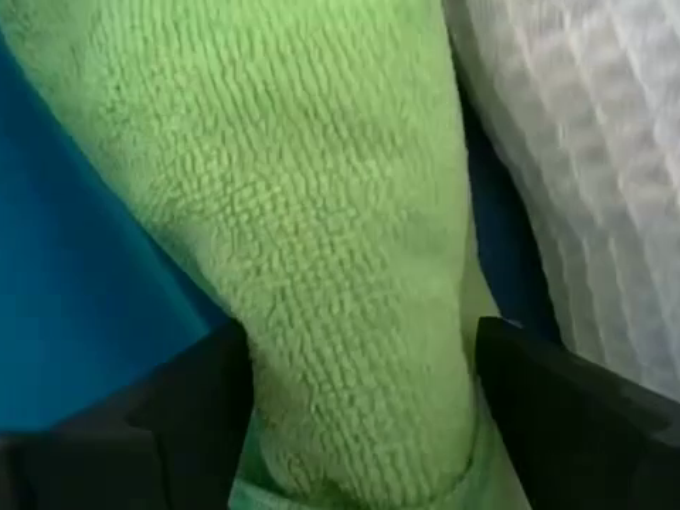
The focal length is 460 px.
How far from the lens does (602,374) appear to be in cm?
7.2

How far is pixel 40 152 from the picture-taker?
11.4 cm

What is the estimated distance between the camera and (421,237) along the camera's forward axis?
0.290 ft

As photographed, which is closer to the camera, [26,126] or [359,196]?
[359,196]

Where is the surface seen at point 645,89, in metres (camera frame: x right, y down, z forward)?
(0.056, -0.030, 0.084)

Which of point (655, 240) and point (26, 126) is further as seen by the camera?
point (26, 126)

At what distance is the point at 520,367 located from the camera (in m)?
0.08

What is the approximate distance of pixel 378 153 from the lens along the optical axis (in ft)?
0.28

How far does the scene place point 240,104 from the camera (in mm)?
82

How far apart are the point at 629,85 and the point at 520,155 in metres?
0.02

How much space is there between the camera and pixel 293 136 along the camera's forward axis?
0.272 feet

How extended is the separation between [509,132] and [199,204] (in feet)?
0.23

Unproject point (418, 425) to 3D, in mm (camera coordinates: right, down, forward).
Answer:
(15, 33, 88)

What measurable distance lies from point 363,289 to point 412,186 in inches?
0.85

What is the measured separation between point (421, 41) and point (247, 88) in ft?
0.11

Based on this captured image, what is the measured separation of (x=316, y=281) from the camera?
84 mm

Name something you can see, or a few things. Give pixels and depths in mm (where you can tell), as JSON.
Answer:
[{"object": "white waffle-textured towel", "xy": [646, 184], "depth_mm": 89}, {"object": "blue basket floor", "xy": [7, 255]}, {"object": "green towel", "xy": [333, 242], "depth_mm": 84}]
